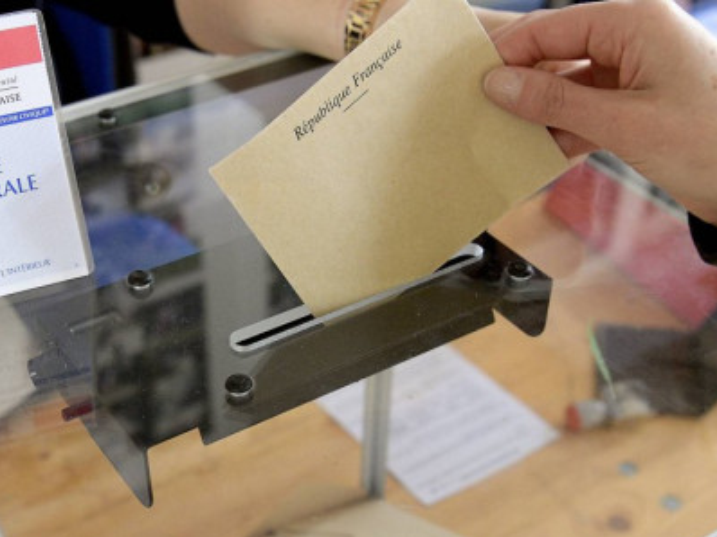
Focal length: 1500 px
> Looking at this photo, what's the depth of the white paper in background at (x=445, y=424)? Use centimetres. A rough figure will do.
about 139 centimetres
